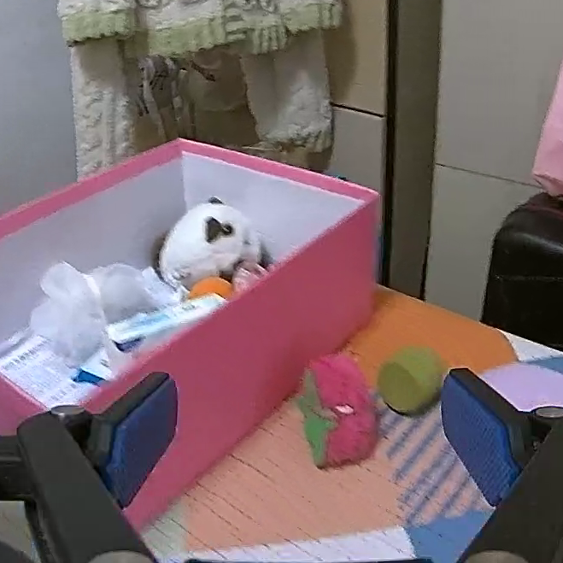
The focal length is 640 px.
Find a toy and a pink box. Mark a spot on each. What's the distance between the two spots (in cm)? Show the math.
Toy: pixel (334, 398), depth ≈ 36.6 cm
Pink box: pixel (239, 360), depth ≈ 36.4 cm
Difference across the image ≈ 6.0 cm
Depth difference = 36.6 − 36.4 = 0.2 cm
Distance = √(difference across the image² + depth difference²) = √(6.0² + 0.2²) = 6.0 cm
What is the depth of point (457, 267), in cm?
129.1
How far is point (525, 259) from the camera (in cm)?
94.1
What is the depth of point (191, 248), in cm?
50.0
